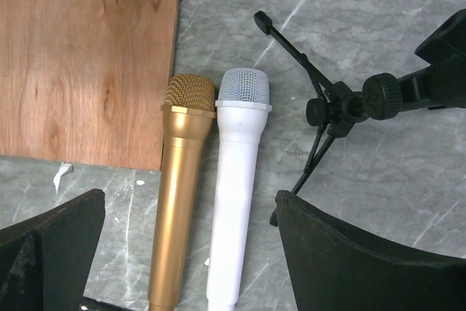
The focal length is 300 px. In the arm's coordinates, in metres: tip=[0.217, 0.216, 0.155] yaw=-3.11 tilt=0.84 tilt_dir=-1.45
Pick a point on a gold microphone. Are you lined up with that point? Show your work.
Gold microphone: at (175, 200)
Where the gripper would land if lowered straight down: (209, 171)
Offset right in the picture ~ -0.028 m
Offset up in the picture ~ -0.023 m
Picture right, in the arm's axes = (cos(yaw), sin(yaw)) = (cos(-3.11), sin(-3.11)) = (-1.000, -0.032)
Picture up, in the arm's axes = (-sin(yaw), cos(yaw)) = (0.032, -1.000)
Move = offset right * picture right + offset up * picture up = -0.028 * (-1.000, -0.032) + (-0.023) * (0.032, -1.000) = (0.027, 0.024) m
Goal = tip + move = (0.217, 0.216) + (0.027, 0.024) = (0.244, 0.240) m
Length of the move = sqrt(0.027**2 + 0.024**2) = 0.036 m
Lined up (within 0.02 m)? 0.036 >= 0.02, so no
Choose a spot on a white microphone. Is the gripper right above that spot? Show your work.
White microphone: at (236, 194)
Where the gripper would land if lowered straight down: (209, 171)
Offset right in the picture ~ 0.026 m
Offset up in the picture ~ -0.017 m
Picture right, in the arm's axes = (cos(yaw), sin(yaw)) = (cos(-3.11), sin(-3.11)) = (-1.000, -0.032)
Picture up, in the arm's axes = (-sin(yaw), cos(yaw)) = (0.032, -1.000)
Move = offset right * picture right + offset up * picture up = 0.026 * (-1.000, -0.032) + (-0.017) * (0.032, -1.000) = (-0.027, 0.016) m
Goal = tip + move = (0.217, 0.216) + (-0.027, 0.016) = (0.190, 0.232) m
Length of the move = sqrt((-0.027)**2 + 0.016**2) = 0.031 m
Lined up (within 0.02 m)? 0.031 >= 0.02, so no
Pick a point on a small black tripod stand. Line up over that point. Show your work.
Small black tripod stand: at (322, 118)
Where the gripper would land if lowered straight down: (209, 171)
Offset right in the picture ~ 0.091 m
Offset up in the picture ~ 0.046 m
Picture right, in the arm's axes = (cos(yaw), sin(yaw)) = (cos(-3.11), sin(-3.11)) = (-1.000, -0.032)
Picture up, in the arm's axes = (-sin(yaw), cos(yaw)) = (0.032, -1.000)
Move = offset right * picture right + offset up * picture up = 0.091 * (-1.000, -0.032) + 0.046 * (0.032, -1.000) = (-0.090, -0.049) m
Goal = tip + move = (0.217, 0.216) + (-0.090, -0.049) = (0.127, 0.167) m
Length of the move = sqrt((-0.090)**2 + (-0.049)**2) = 0.102 m
Lined up before moving (within 0.02 m)? 0.102 >= 0.02, so no
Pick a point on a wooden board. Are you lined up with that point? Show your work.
Wooden board: at (62, 70)
Where the gripper would land if lowered straight down: (209, 171)
Offset right in the picture ~ -0.142 m
Offset up in the picture ~ 0.099 m
Picture right, in the arm's axes = (cos(yaw), sin(yaw)) = (cos(-3.11), sin(-3.11)) = (-1.000, -0.032)
Picture up, in the arm's axes = (-sin(yaw), cos(yaw)) = (0.032, -1.000)
Move = offset right * picture right + offset up * picture up = -0.142 * (-1.000, -0.032) + 0.099 * (0.032, -1.000) = (0.145, -0.094) m
Goal = tip + move = (0.217, 0.216) + (0.145, -0.094) = (0.362, 0.122) m
Length of the move = sqrt(0.145**2 + (-0.094)**2) = 0.173 m
Lined up (within 0.02 m)? 0.173 >= 0.02, so no
